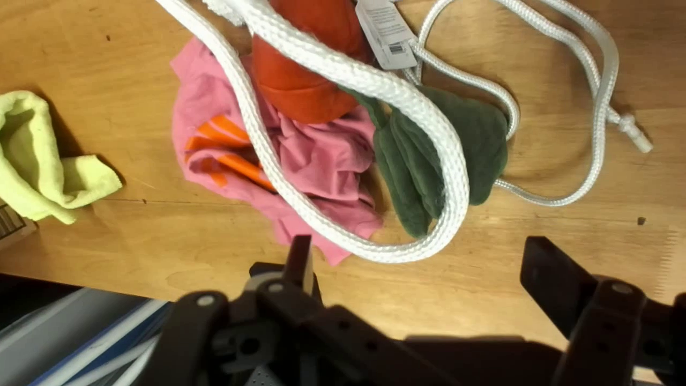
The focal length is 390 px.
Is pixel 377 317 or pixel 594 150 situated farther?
pixel 377 317

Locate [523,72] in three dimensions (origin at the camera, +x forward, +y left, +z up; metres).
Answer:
(0.246, -0.112, 0.077)

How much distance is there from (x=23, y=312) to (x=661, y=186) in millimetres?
1100

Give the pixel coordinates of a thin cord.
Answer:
[599, 134]

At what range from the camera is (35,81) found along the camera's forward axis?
414 millimetres

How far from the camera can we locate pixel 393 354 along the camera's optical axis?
0.081 m

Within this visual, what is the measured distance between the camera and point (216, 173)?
0.958 ft

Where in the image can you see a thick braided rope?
(452, 165)

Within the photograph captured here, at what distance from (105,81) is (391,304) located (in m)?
0.348

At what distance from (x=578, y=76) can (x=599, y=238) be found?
4.60 inches

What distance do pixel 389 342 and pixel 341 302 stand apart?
32.7 cm

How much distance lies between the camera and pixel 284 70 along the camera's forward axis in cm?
21.9

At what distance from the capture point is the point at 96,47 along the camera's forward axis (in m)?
0.361

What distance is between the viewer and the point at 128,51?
0.350 meters

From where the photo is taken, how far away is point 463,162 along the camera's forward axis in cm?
21.2

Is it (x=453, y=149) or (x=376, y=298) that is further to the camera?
(x=376, y=298)

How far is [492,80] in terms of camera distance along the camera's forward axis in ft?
0.834

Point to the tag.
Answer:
[388, 34]

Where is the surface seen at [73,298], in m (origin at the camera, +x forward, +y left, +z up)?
(1.143, 0.788, -0.300)

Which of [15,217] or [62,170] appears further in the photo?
[15,217]
